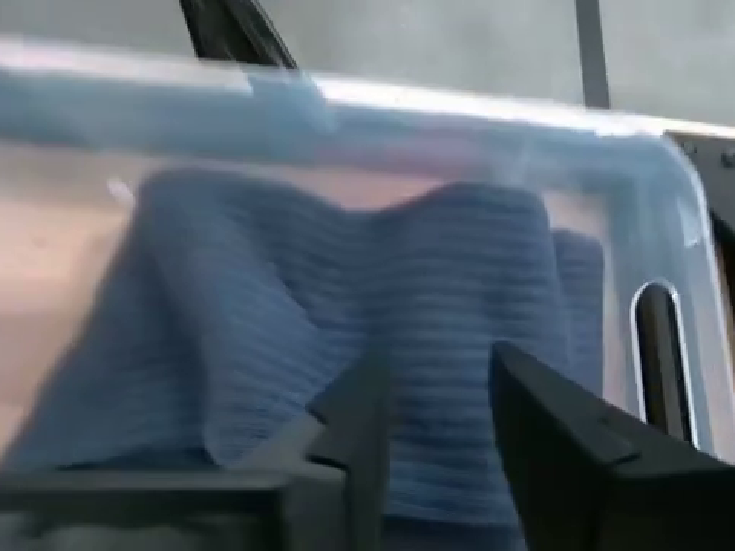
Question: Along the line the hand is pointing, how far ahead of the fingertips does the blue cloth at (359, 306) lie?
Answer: about 0.035 m

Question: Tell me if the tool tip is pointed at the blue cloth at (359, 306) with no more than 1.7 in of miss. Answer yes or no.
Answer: yes

